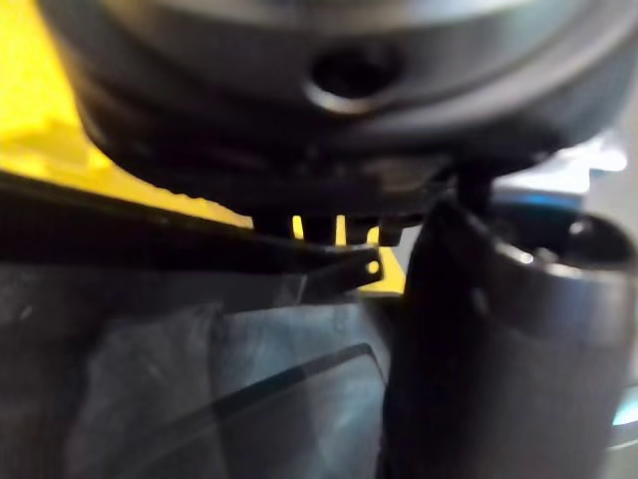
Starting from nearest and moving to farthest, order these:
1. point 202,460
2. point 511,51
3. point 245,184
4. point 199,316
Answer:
point 511,51 < point 245,184 < point 202,460 < point 199,316

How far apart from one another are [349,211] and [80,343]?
8.3 cm

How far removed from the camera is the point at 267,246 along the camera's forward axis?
110mm

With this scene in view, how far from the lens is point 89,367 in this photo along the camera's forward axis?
8.2 centimetres

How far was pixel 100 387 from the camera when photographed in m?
0.081

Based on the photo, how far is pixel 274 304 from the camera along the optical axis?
13.1 centimetres

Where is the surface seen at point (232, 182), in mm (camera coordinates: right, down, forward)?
(-21, -16, 62)

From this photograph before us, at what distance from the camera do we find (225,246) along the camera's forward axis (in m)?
0.103

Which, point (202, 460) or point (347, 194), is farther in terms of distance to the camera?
point (202, 460)

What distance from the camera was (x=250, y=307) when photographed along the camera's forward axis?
0.123 m

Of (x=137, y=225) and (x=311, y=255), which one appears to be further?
(x=311, y=255)

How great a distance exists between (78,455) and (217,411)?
1.33 inches

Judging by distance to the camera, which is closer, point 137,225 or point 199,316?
point 137,225

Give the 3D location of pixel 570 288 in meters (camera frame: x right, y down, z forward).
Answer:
(0.033, 0.004, 0.040)

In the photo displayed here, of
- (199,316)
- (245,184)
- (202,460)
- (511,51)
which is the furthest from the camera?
(199,316)

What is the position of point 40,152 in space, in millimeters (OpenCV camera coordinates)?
(-99, -36, 100)

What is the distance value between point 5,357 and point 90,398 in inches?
0.88

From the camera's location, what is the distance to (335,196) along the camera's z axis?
2.54 inches

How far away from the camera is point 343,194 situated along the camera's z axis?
0.063 meters

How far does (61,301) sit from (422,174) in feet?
0.317

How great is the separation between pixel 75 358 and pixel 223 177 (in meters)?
0.068

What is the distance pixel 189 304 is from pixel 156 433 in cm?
4.1

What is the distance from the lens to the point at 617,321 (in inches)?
1.57
